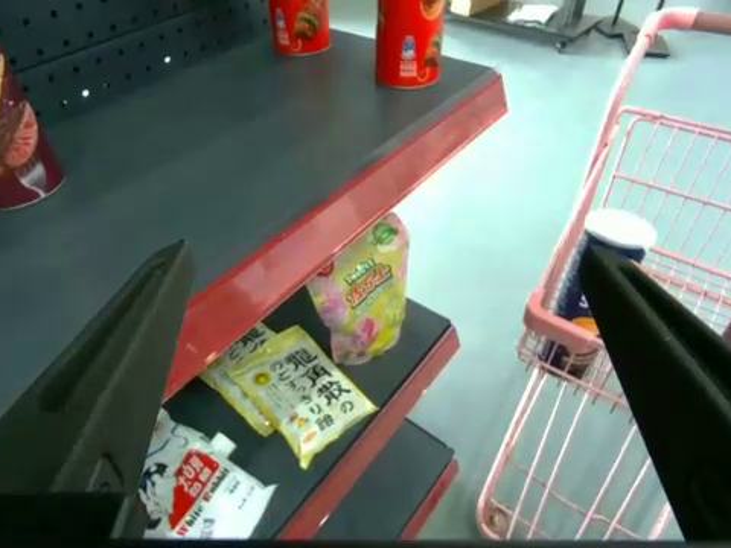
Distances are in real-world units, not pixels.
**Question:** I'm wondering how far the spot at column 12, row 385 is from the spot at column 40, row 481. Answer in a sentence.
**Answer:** Going straight from the spot at column 40, row 481 to the spot at column 12, row 385 covers 24.4 cm.

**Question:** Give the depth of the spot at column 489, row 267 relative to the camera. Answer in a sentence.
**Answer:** The image puts the spot at column 489, row 267 at a depth of 165.8 cm.

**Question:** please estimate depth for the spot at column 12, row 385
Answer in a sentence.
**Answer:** Measured from the camera, the spot at column 12, row 385 is 25.9 cm away.

